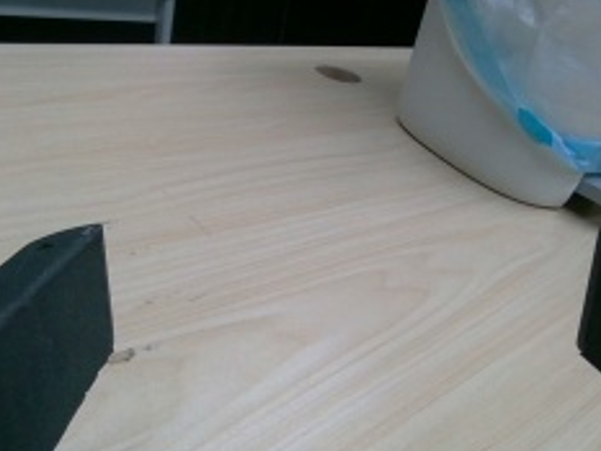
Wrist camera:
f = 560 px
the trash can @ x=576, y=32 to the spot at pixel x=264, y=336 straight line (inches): 10.3
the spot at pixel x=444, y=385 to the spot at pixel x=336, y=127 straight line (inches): 10.2
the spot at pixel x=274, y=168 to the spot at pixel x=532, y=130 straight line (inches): 6.7
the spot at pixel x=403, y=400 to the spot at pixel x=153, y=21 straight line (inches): 86.8
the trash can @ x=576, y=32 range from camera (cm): 33.3
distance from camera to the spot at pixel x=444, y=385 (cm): 23.2
